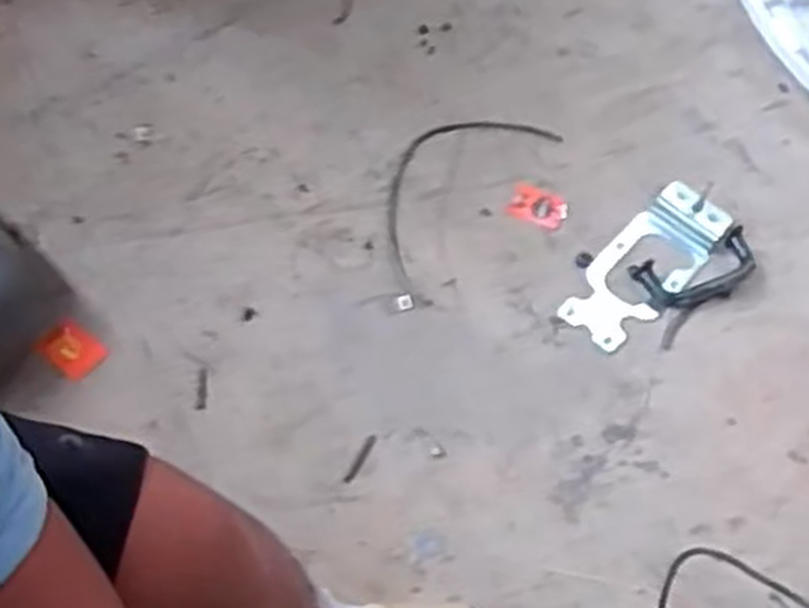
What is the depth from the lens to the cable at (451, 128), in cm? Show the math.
Edges: (545, 128), (403, 293)
Physical size parallel to the image plane: about 27.7 cm
Size in pixels = sqrt((545 - 403)^2 + (293 - 128)^2) = 218 px
Focal length: about 1010 px
Depth = focal length * physical size / size in pixels = 1010 * 27.7 / 218 = 128.3 cm
